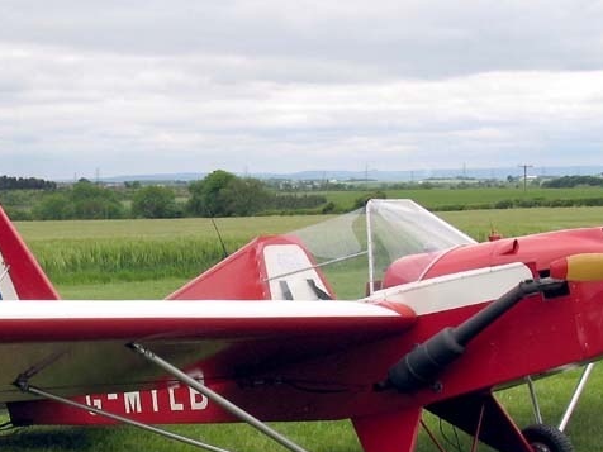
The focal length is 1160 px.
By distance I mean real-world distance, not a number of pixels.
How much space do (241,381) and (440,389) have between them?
1330 mm

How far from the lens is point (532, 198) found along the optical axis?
61.4 meters

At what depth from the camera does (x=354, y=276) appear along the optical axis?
25.0 feet

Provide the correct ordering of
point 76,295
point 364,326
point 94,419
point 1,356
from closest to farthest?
point 1,356 < point 364,326 < point 94,419 < point 76,295

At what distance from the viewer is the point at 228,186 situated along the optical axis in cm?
2189

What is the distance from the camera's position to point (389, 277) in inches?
295

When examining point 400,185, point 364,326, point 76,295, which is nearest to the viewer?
point 364,326

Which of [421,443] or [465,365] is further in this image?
[421,443]

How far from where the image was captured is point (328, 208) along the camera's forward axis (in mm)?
30906

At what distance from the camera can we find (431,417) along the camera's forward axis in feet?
32.5

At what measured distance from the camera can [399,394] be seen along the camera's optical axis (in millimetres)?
6950

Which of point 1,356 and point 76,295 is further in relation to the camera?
point 76,295

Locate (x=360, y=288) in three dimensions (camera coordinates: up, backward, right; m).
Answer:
(-0.40, -7.58, 0.37)

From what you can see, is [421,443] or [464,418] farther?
[421,443]

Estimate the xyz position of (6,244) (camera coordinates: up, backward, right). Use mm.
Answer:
(-145, -9381, -2412)

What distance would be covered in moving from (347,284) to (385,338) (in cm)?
66

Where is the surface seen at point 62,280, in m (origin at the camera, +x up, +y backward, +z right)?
(-1.30, -27.80, -5.77)

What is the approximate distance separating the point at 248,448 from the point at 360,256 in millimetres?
2302

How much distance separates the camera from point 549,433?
25.5ft

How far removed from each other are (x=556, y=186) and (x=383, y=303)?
7696cm

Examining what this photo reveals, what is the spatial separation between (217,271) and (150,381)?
1.36m

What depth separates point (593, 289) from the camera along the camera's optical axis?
21.8 ft

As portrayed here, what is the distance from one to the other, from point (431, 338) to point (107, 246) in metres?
25.8
